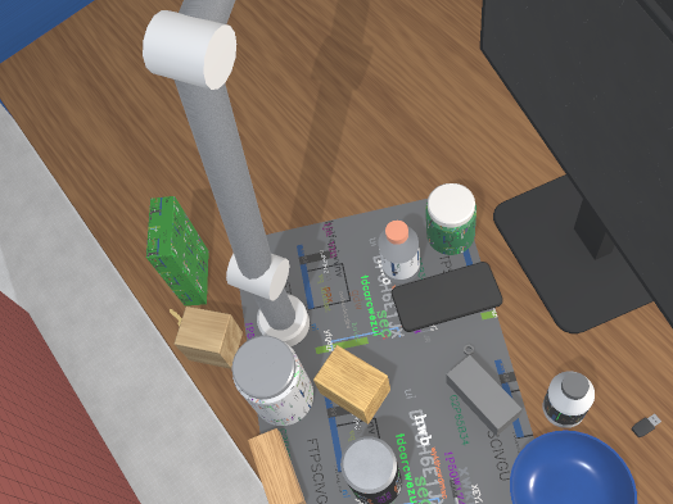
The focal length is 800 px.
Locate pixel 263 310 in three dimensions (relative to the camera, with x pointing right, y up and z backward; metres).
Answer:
(-0.097, -0.079, -1.068)

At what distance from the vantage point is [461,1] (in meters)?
1.381

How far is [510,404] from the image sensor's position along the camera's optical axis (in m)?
1.045

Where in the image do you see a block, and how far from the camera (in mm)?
(276, 472), 1052 mm

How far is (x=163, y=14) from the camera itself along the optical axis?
66.3 centimetres

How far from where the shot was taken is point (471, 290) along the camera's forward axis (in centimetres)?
115.2

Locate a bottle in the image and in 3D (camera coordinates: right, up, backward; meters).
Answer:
(568, 399), at (0.274, -0.176, -0.989)

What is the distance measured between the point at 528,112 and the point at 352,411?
0.467 meters

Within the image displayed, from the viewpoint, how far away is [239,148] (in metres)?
0.782

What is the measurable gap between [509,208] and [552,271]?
113 mm

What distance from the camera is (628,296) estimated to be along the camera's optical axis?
1.120 meters

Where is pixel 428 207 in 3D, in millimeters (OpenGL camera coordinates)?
(124, 61, -1111)

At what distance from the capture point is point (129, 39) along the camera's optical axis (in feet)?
4.737

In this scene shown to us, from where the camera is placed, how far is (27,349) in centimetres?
182.8

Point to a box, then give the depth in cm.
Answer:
(177,250), 107.2 cm

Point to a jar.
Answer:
[451,218]

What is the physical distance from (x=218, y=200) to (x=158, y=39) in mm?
222
